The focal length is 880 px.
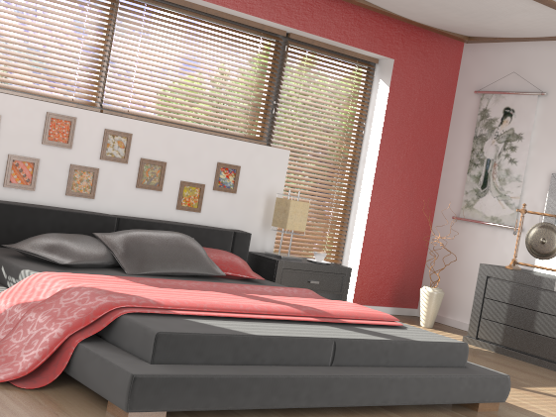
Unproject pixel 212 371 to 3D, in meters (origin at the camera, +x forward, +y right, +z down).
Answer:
(3.35, -0.25, 0.62)

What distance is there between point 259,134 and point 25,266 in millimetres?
2692

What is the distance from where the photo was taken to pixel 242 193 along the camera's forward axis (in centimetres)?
632

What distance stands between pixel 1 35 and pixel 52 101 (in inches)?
20.6

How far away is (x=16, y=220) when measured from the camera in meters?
5.09

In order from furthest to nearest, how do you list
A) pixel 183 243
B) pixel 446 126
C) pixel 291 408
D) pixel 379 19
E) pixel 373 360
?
pixel 446 126
pixel 379 19
pixel 183 243
pixel 373 360
pixel 291 408

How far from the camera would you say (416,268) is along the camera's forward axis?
772 centimetres

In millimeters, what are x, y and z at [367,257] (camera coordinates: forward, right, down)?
(7323, 736, 402)

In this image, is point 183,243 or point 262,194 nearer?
point 183,243

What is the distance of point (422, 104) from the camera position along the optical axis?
295 inches

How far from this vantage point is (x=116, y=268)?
497 cm

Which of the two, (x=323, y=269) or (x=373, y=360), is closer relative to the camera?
(x=373, y=360)

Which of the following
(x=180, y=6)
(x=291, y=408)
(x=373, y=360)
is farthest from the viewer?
(x=180, y=6)

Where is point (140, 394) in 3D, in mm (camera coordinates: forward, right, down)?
(3100, -489, 661)

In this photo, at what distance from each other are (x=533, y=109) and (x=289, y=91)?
1.94 meters

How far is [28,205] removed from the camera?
5.14m

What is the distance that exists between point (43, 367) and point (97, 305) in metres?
0.33

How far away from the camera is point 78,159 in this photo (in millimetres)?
5494

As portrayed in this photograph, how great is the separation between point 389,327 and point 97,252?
164cm

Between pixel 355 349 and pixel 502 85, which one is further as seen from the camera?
pixel 502 85

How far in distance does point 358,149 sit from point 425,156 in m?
0.64

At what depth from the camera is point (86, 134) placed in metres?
5.51

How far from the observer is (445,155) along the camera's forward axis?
25.4 ft
